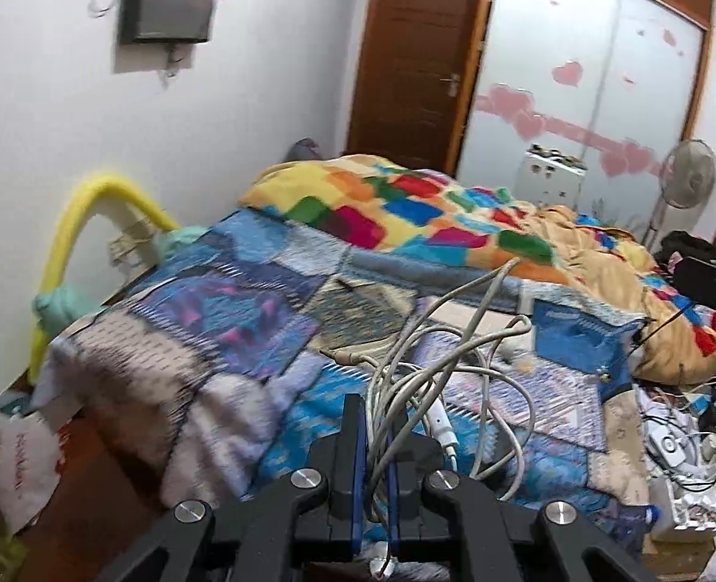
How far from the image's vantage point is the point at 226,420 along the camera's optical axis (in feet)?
1.359

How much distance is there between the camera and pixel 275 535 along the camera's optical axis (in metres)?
0.057

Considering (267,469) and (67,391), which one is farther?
(67,391)

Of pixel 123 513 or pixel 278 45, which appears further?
pixel 278 45

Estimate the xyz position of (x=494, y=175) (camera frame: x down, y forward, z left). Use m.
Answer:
(-0.736, 2.177, -0.848)

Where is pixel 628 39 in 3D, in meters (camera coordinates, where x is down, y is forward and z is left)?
(-1.589, 1.454, -1.617)

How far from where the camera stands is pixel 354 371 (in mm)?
507

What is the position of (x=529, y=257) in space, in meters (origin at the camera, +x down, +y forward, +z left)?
(-0.076, 0.766, -0.376)

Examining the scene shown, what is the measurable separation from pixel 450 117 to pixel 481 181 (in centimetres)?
77.4

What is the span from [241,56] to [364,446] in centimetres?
185.4

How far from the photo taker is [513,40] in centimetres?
173.1

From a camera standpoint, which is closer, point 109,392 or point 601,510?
point 601,510

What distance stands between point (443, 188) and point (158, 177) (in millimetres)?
1059

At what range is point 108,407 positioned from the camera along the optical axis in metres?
0.434

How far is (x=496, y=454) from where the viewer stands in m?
0.402

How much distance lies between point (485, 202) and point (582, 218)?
18.10 inches

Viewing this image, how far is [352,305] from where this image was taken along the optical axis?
64.0 centimetres

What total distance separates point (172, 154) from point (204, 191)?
29.8 centimetres

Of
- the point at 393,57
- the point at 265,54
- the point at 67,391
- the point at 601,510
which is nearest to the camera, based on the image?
the point at 601,510

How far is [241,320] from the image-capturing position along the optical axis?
0.524 metres

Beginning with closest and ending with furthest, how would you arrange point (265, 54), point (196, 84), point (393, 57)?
1. point (196, 84)
2. point (265, 54)
3. point (393, 57)

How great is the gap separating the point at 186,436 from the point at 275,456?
11.3 centimetres

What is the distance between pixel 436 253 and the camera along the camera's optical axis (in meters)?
0.791
